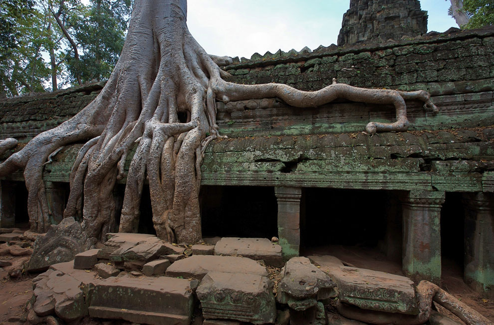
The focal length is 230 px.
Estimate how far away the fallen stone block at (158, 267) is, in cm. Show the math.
Edges: (142, 269), (170, 264)
Real size ~ 35.9 cm
Size in the image = sqrt((170 - 142)**2 + (269 - 264)**2) = 28 px
Distance = focal length * real size / size in the image = 230 * 35.9 / 28 = 294.9 cm
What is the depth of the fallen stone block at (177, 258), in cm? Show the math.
Edges: (169, 259), (184, 254)
Real size ~ 21.8 cm
Size in the image = sqrt((184 - 169)**2 + (259 - 254)**2) = 16 px
Distance = focal length * real size / size in the image = 230 * 21.8 / 16 = 313.4 cm
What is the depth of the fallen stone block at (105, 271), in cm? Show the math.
Edges: (94, 265), (118, 274)
Real size ~ 32.9 cm
Size in the image = sqrt((118 - 94)**2 + (274 - 265)**2) = 26 px
Distance = focal length * real size / size in the image = 230 * 32.9 / 26 = 291.0 cm
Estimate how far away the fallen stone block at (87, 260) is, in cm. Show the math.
Edges: (73, 259), (97, 259)
Real size ~ 33.6 cm
Size in the image = 97 - 73 = 24 px
Distance = focal length * real size / size in the image = 230 * 33.6 / 24 = 322.0 cm
